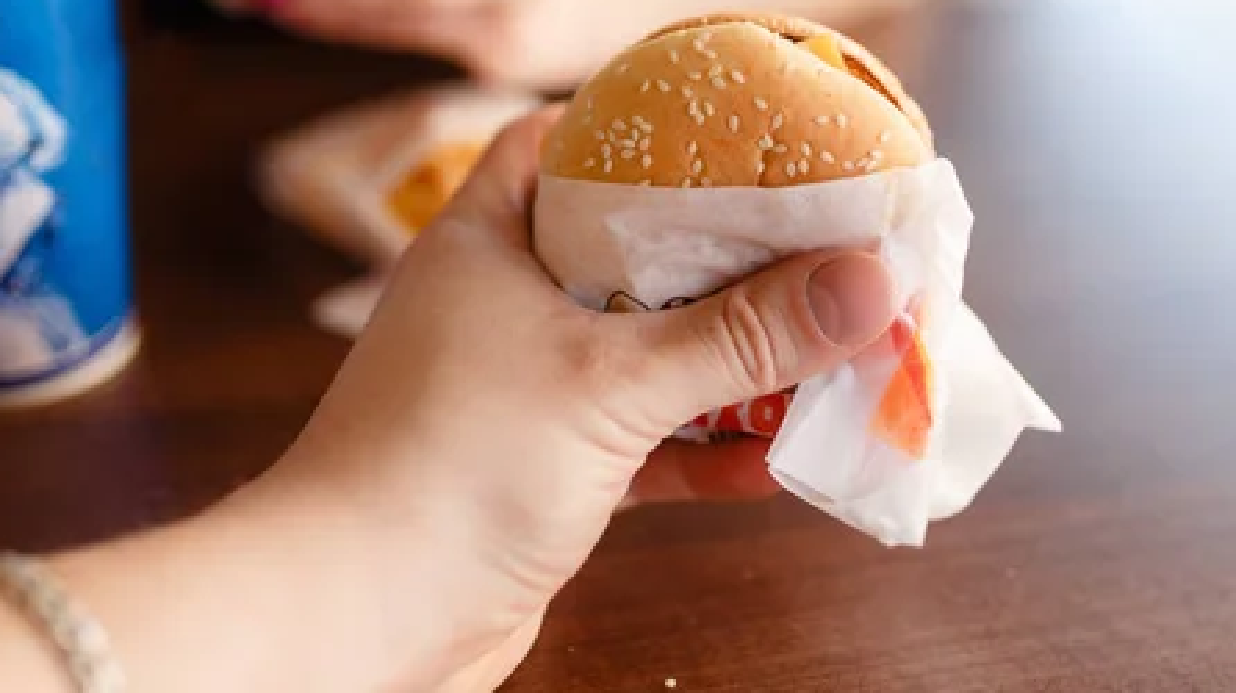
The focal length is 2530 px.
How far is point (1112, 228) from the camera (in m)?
0.852
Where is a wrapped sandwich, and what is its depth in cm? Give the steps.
Location: (780, 189)
Edge pixels: (630, 51), (985, 478)
Span in pixels = sqrt((985 - 630)**2 + (478 - 51)**2) = 555 px
Real span ~ 13.3 cm
Distance from the camera = focal length * real span / span in pixels = 2530 * 13.3 / 555 = 60.6 cm
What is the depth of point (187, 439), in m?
0.709
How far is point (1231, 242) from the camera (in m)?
0.839
